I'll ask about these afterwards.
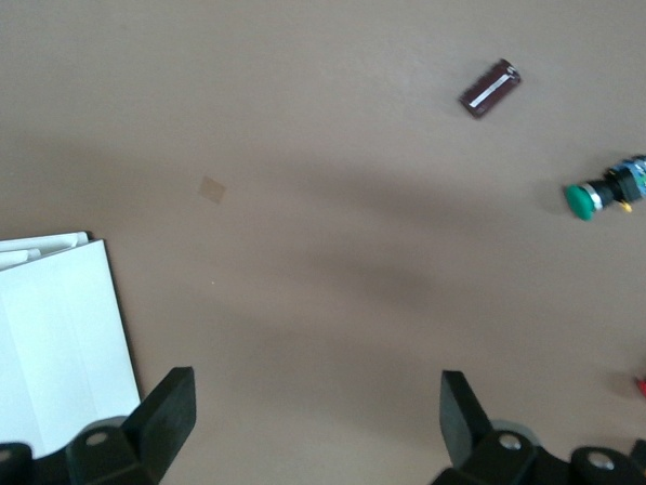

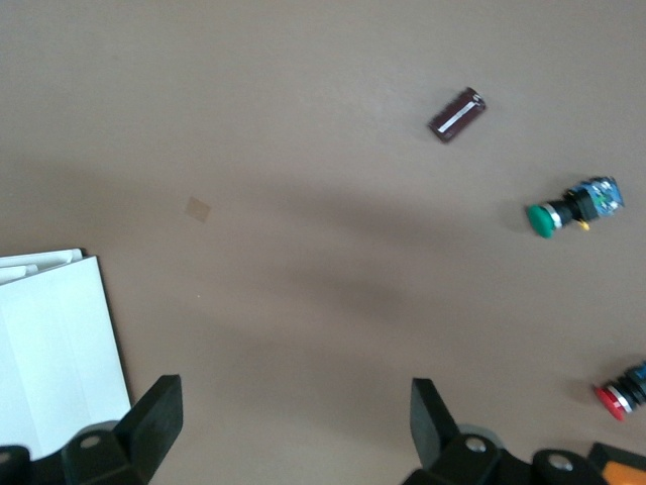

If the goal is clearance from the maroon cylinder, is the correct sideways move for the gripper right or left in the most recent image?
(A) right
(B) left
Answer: B
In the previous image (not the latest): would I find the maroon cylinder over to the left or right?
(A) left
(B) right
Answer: B
